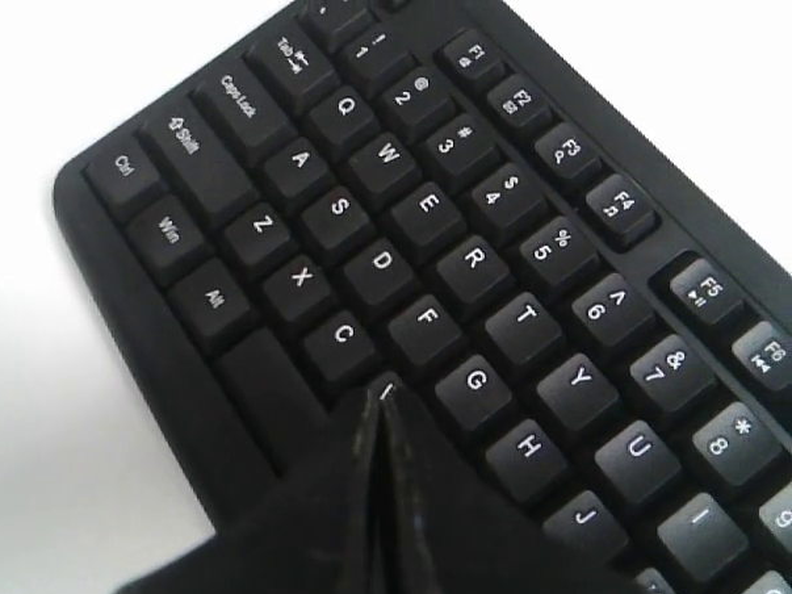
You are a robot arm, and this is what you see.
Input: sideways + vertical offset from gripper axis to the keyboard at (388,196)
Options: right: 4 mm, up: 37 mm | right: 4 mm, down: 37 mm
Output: right: 4 mm, up: 37 mm
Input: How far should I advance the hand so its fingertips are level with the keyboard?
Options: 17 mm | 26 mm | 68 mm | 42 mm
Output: 68 mm
